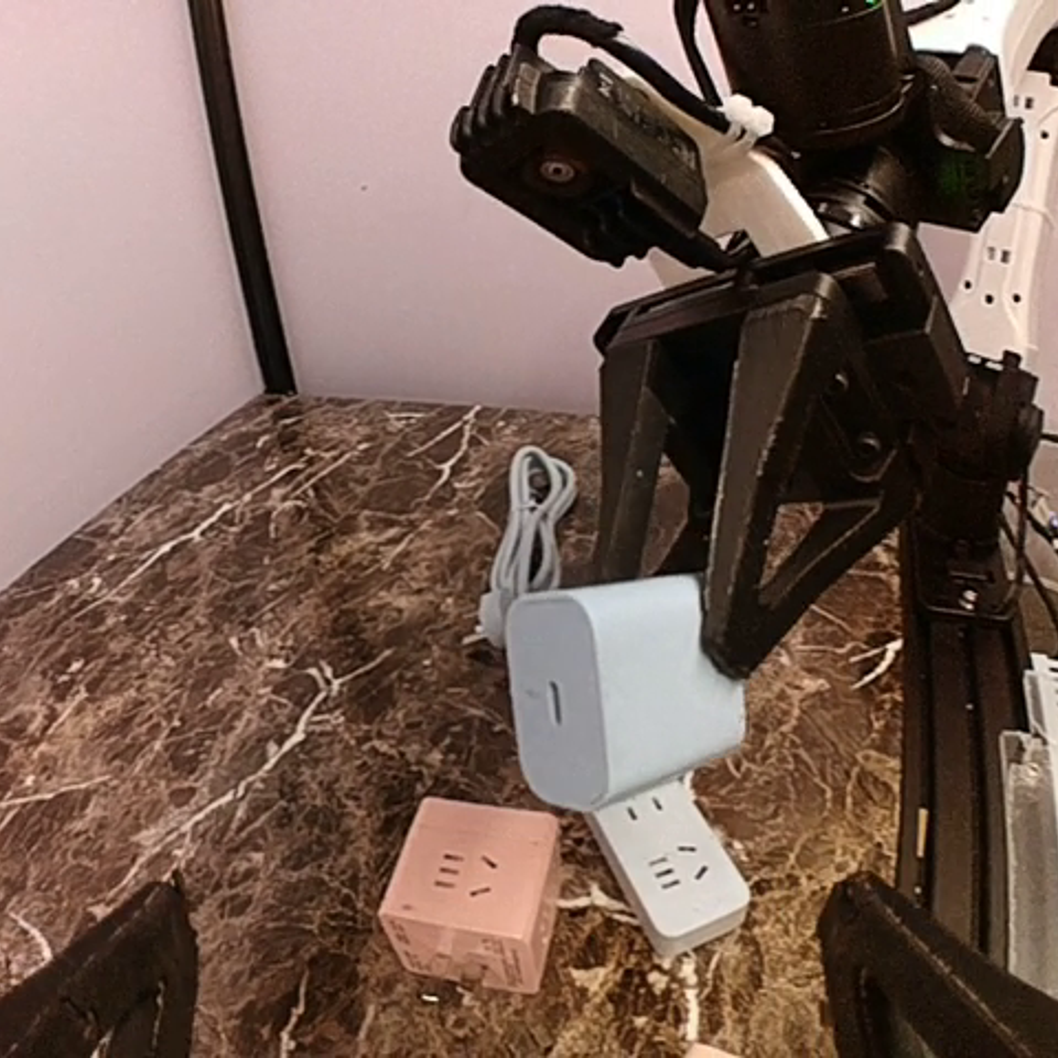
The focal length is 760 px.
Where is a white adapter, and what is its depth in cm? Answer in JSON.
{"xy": [620, 704], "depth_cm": 13.3}
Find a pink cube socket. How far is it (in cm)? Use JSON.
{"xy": [468, 909], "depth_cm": 25.8}
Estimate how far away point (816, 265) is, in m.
0.167
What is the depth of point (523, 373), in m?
0.834
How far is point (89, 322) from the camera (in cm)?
67.0
